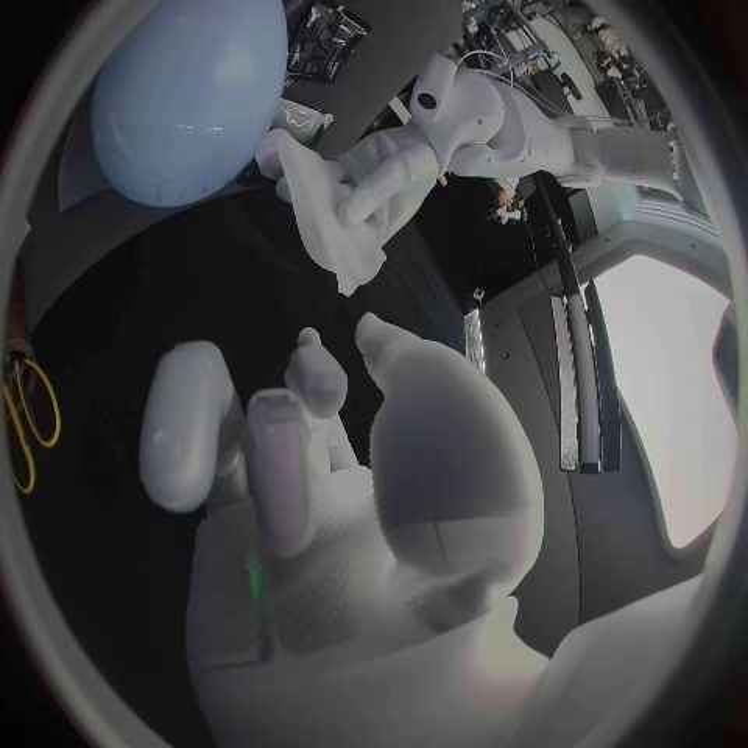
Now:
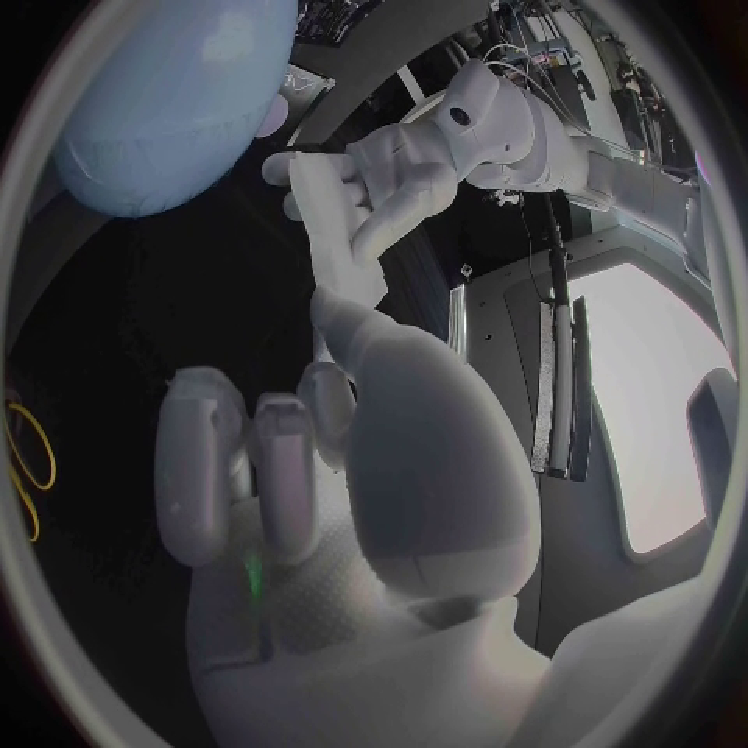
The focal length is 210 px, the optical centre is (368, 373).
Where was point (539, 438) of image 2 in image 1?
[567, 437]
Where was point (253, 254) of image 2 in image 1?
[267, 288]
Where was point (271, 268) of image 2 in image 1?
[286, 301]
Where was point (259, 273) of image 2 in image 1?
[274, 306]
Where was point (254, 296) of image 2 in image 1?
[270, 327]
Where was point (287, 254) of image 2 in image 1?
[300, 288]
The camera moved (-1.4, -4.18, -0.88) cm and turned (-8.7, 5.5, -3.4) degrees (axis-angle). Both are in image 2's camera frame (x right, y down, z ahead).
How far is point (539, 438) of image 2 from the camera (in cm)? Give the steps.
Match in image 1: (567, 437)
Lens distortion: too large to triangulate
Depth by eye ≈ 37.2 cm
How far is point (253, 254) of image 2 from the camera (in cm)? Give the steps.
Match in image 1: (267, 288)
Lens distortion: too large to triangulate
Depth by eye ≈ 61.3 cm
